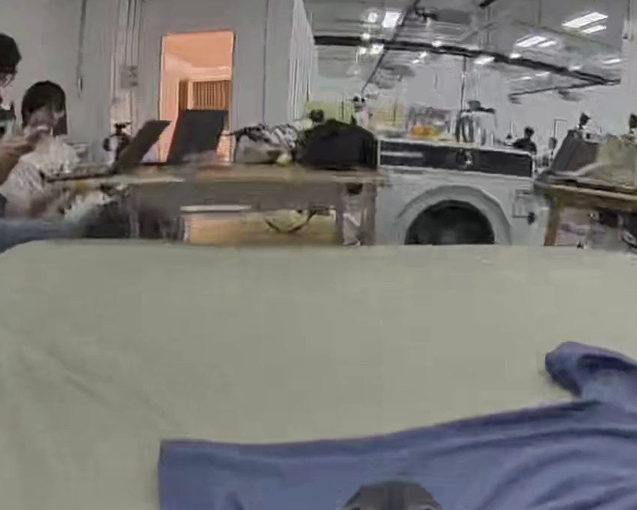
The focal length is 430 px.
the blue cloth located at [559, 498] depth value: 11.6in
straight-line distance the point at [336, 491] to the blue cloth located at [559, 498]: 7.9in
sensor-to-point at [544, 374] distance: 19.9in
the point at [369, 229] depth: 61.2in
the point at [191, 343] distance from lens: 23.0in
